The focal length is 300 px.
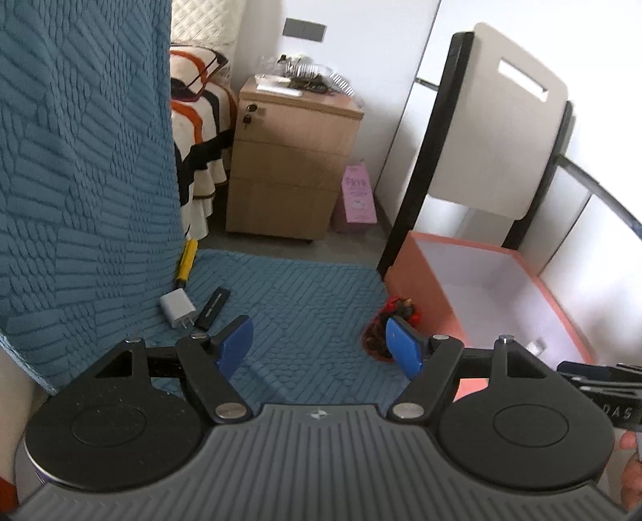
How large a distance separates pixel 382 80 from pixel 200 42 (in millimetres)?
843

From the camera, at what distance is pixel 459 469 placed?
0.040 meters

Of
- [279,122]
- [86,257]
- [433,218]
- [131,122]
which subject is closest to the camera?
[86,257]

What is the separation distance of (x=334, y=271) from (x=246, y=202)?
65.5 centimetres

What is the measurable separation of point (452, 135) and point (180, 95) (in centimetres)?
71.1

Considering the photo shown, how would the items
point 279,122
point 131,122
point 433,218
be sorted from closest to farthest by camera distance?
point 131,122
point 279,122
point 433,218

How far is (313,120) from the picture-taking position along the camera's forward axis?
3.038 ft

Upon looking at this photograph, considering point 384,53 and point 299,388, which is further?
point 384,53

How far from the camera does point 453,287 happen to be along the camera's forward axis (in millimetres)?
617

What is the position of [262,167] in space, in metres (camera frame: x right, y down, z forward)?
(-0.207, -0.295, 1.016)

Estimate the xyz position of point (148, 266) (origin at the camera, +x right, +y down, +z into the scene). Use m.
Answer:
(-0.231, 0.020, 0.353)

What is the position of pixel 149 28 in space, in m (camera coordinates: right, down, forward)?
(-0.198, -0.258, 0.230)

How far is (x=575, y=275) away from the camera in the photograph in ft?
1.521

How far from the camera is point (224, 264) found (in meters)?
0.518

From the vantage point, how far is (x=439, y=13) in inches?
38.78

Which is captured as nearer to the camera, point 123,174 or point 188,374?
point 188,374

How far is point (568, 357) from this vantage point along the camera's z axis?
1.301ft

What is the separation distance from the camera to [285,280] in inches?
20.56

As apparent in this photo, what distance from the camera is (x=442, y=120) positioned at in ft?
1.403

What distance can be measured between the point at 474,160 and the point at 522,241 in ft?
0.938

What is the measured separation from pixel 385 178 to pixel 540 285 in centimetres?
114.6

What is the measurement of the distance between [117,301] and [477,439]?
33.7cm

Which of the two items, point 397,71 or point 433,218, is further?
point 397,71
